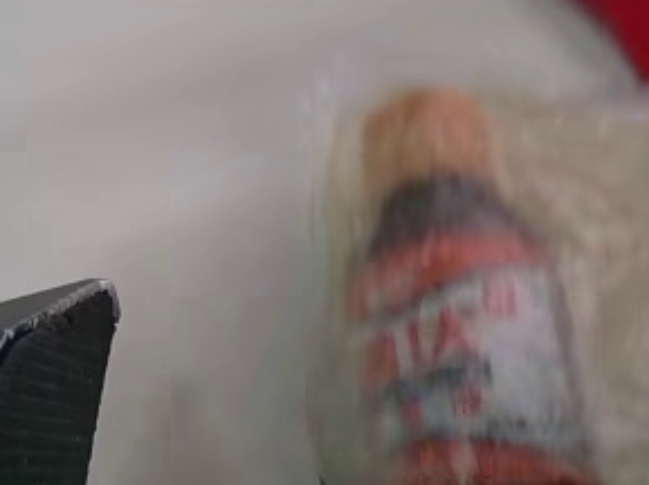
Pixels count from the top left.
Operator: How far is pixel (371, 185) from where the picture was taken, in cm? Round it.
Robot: About 12 cm from the camera.
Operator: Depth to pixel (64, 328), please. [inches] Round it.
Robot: Estimated at 3 in.
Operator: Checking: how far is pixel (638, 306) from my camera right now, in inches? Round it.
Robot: It's roughly 4 in from the lens.
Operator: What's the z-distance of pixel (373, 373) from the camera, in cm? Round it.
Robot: Around 10 cm.
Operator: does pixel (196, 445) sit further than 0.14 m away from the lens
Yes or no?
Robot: No.
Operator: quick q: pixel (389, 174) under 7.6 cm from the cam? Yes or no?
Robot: No.
